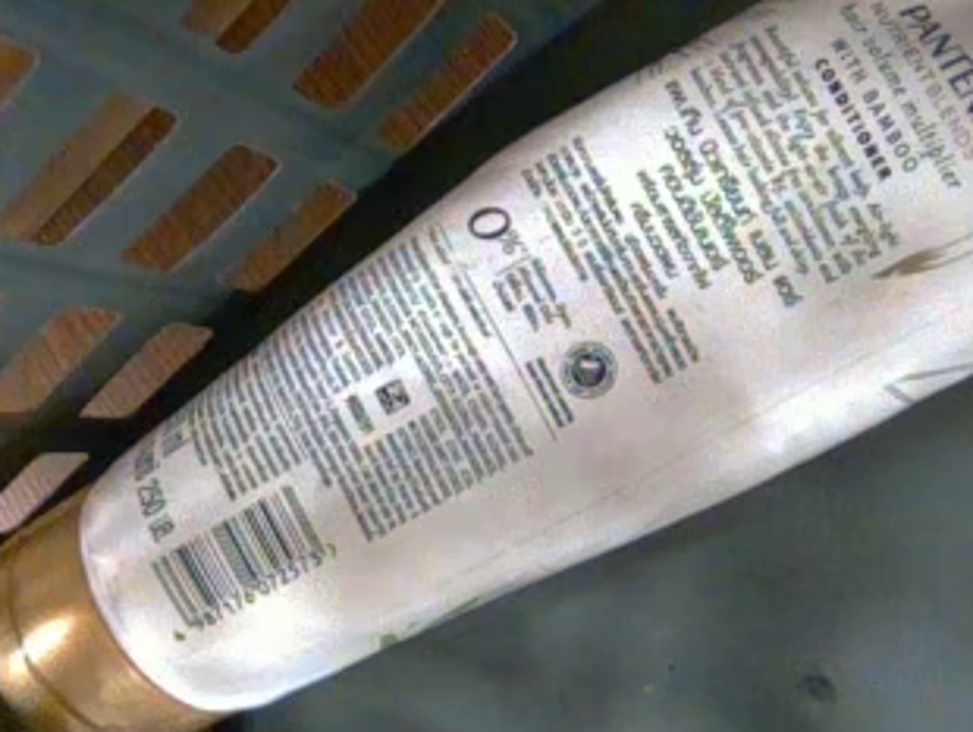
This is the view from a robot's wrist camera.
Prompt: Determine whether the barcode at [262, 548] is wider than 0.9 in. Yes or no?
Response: no

